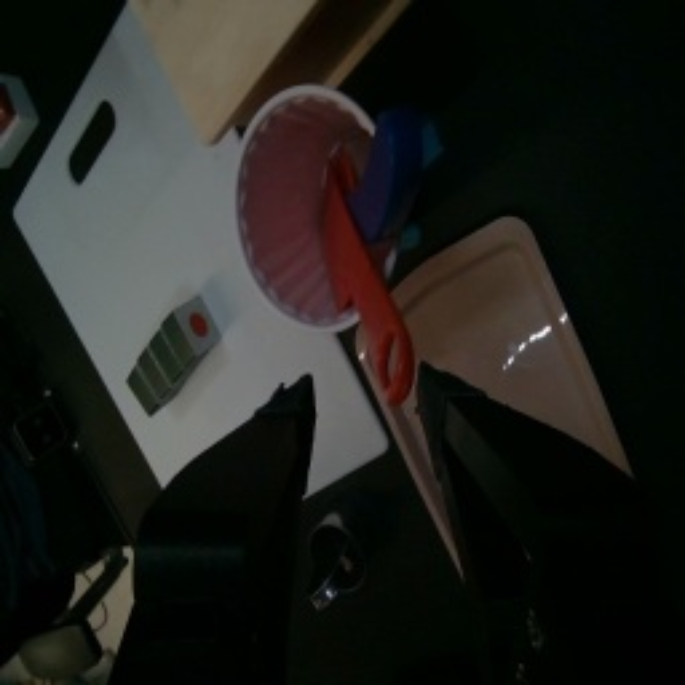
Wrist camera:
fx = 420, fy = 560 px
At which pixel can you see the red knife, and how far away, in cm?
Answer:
<365, 282>, 19.9 cm
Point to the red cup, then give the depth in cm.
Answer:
<290, 191>, 27.4 cm
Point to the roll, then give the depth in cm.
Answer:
I can't see the roll here.
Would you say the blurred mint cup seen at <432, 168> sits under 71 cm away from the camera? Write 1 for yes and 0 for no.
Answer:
I can't spot any blurred mint cup.
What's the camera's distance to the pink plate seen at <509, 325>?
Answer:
roughly 30.0 cm
